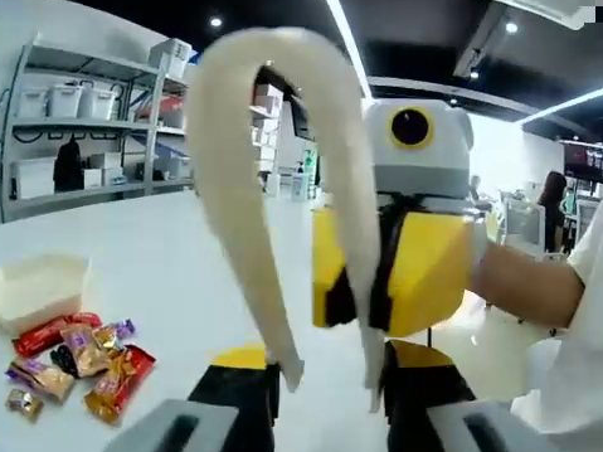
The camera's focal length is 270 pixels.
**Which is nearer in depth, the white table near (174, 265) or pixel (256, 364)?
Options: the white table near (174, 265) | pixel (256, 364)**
pixel (256, 364)

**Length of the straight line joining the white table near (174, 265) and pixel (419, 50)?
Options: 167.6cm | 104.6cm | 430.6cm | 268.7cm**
430.6cm

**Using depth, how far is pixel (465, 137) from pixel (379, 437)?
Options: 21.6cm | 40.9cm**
21.6cm

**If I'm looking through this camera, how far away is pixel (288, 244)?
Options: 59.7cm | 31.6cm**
59.7cm

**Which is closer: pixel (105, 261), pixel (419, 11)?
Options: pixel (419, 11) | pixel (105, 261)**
pixel (105, 261)

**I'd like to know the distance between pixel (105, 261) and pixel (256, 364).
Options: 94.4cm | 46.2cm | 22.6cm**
46.2cm

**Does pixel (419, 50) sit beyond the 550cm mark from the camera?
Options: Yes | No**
No

